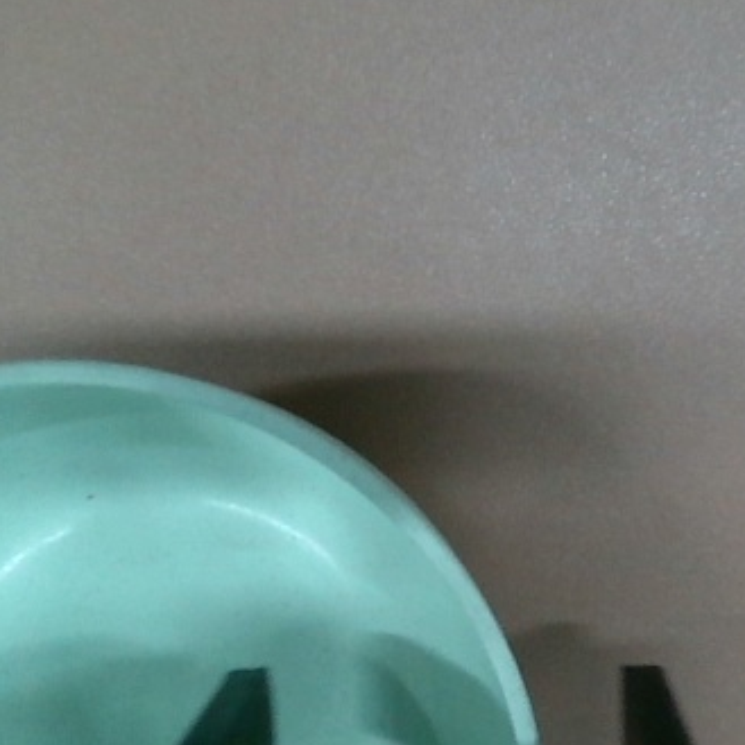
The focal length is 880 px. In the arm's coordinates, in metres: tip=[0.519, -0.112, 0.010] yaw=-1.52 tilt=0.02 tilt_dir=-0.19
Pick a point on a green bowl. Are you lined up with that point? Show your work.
Green bowl: pixel (32, 558)
Going straight down, the gripper lands at: (446, 705)
Gap right in the image ≈ -0.076 m
Gap up in the image ≈ 0.030 m
Image right, in the arm's axes = (cos(yaw), sin(yaw)) = (cos(-1.52), sin(-1.52)) = (0.051, -0.999)
Image up, in the arm's axes = (-sin(yaw), cos(yaw)) = (0.999, 0.051)
Move = gap right × image right + gap up × image up = -0.076 × (0.051, -0.999) + 0.030 × (0.999, 0.051) = (0.026, 0.077) m
Target = tip + move = (0.519, -0.112) + (0.026, 0.077) = (0.545, -0.035) m
Length of the move = √(0.026² + 0.077²) = 0.081 m
Lined up (within 0.02 m)? 0.081 ≥ 0.02, so no
